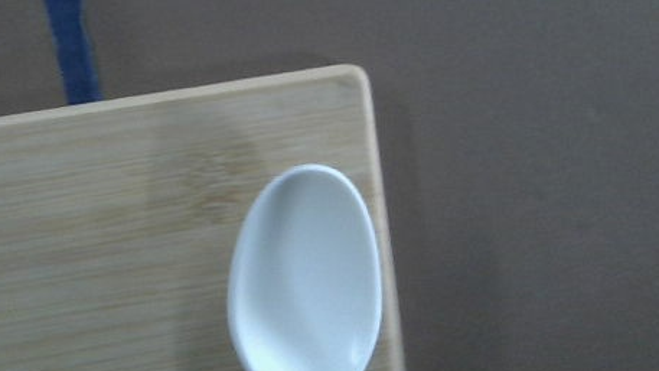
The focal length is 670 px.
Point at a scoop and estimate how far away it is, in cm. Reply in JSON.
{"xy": [306, 277], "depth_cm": 15.0}
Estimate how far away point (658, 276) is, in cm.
19.7
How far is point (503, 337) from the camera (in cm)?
19.3
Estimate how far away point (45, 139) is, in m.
0.17
